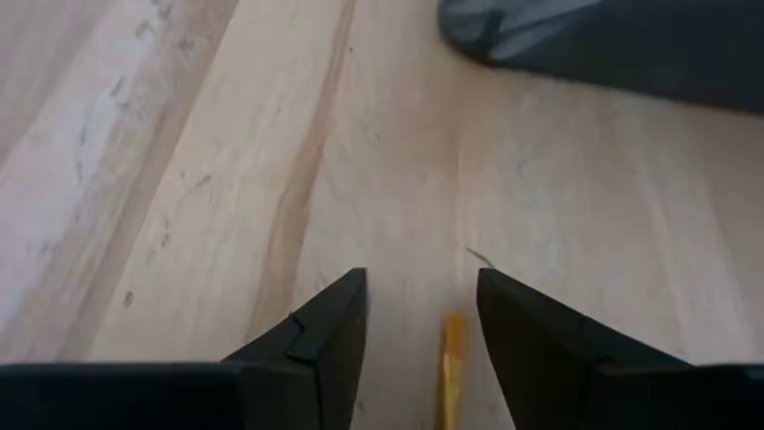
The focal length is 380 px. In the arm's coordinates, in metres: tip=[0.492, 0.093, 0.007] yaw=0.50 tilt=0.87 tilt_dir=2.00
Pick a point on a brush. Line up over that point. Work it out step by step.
Brush: at (454, 357)
Where the gripper would land: (420, 284)
Error right in the image ≈ 0.009 m
Error up in the image ≈ -0.020 m
Image right, in the arm's axes = (cos(yaw), sin(yaw)) = (cos(0.50), sin(0.50)) = (0.878, 0.479)
Image up, in the arm's axes = (-sin(yaw), cos(yaw)) = (-0.479, 0.878)
Move = error right · image right + error up · image up = 0.009 · (0.878, 0.479) + (-0.020) · (-0.479, 0.878) = (0.017, -0.013) m
New position = tip + move = (0.492, 0.093) + (0.017, -0.013) = (0.509, 0.080) m
Distance to move = √(0.017² + (-0.013)²) = 0.021 m
Lined up before moving (within 0.02 m)? 0.021 ≥ 0.02, so no
